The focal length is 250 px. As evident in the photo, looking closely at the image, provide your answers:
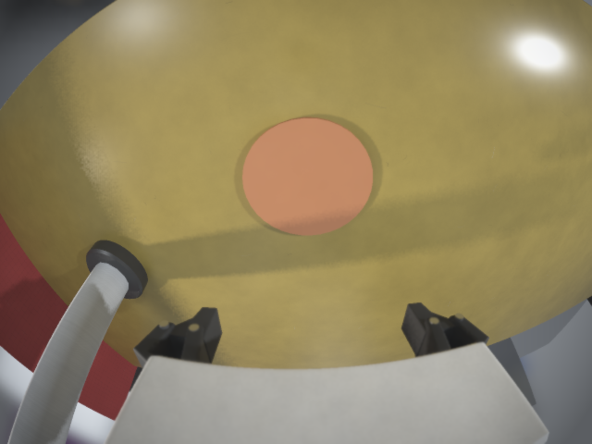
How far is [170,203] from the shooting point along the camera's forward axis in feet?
0.70

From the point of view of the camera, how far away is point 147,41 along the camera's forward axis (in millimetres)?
131

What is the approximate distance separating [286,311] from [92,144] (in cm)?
28.6

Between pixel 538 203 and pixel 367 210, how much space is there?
223mm

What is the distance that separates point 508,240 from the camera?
0.23 m

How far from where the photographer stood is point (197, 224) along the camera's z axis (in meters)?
0.23

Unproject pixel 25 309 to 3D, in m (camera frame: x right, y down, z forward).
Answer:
(-0.504, 0.163, 0.256)

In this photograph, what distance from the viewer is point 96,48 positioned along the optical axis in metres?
0.13

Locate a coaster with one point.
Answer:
[307, 176]

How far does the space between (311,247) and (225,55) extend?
0.18 meters

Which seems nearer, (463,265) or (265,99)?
(265,99)

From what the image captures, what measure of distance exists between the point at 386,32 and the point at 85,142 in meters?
0.27

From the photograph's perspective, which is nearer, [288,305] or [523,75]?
[523,75]

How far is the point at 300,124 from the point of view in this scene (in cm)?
16.9

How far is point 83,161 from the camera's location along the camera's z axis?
186 millimetres

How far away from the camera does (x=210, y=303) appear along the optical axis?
30.2 centimetres

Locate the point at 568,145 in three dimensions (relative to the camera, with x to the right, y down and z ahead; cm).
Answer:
(30.3, -8.5, 15.4)
